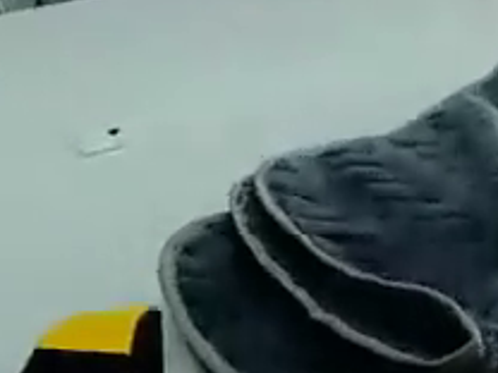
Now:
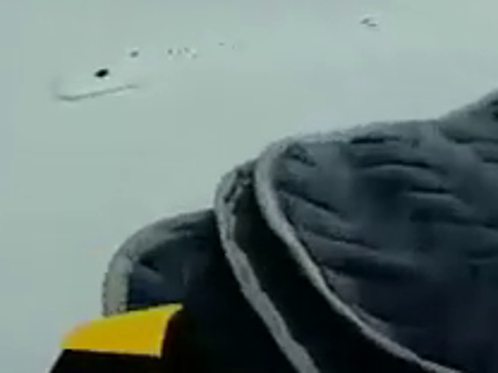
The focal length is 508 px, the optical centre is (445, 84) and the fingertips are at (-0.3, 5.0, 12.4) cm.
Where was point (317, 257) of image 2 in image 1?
[306, 230]
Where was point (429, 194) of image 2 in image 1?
[383, 184]
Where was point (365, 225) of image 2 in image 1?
[337, 208]
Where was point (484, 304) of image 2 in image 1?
[427, 249]
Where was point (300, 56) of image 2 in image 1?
[271, 99]
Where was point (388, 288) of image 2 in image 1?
[358, 245]
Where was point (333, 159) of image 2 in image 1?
[310, 167]
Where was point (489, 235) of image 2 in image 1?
[428, 206]
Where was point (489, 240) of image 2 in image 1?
[429, 209]
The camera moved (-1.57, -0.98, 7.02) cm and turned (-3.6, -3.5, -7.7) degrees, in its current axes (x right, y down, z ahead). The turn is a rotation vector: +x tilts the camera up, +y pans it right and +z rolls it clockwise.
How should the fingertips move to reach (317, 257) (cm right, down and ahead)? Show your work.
Same point in image 1: (306, 230)
Lens distortion: significant, but it mostly cancels in the depth
With the camera's turn undone = (306, 230) rotated by (3.6, 3.5, 7.7) degrees = (325, 177)
Parallax in y = 177 - 257 = -80 px
Pixels from centre = 177 - 84 = 93 px
Depth = (focal length * move down - pixels from centre * move ahead) / parallax = (508 * (-0.98) - 93 * 7.02) / (-80) = (-497.84 - 652.86) / (-80) = -1150.7 / (-80) = 14.4 cm
Right of the camera: about -3.9 cm
Down from the camera: about 5.2 cm
From the fingertips = (right, down, depth) - fingertips = (-3.9, 5.2, 14.4) - (-0.3, 5.0, 12.4) = (-3.6, 0.2, 2.0) cm
Between the fingers? no
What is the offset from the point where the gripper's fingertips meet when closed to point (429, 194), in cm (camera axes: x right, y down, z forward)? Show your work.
Same point in image 1: (383, 184)
Lens distortion: small
With the camera's turn undone = (383, 184) rotated by (3.6, 3.5, 7.7) degrees = (404, 144)
Parallax in y = 144 - 194 = -50 px
Pixels from centre = 144 - 84 = 60 px
Depth = (focal length * move down - pixels from centre * move ahead) / parallax = (508 * (-0.98) - 60 * 7.02) / (-50) = (-497.84 - 421.2) / (-50) = -919.04 / (-50) = 18.4 cm
Right of the camera = (x - centre x) * depth / focal length = (429 - 445) * 18.4 / 508 = -0.6 cm
Down from the camera = (y - centre y) * depth / focal length = (194 - 84) * 18.4 / 508 = 4.0 cm
From the fingertips = (right, down, depth) - fingertips = (-0.6, 4.0, 18.4) - (-0.3, 5.0, 12.4) = (-0.3, -1.0, 6.0) cm
Between the fingers? no
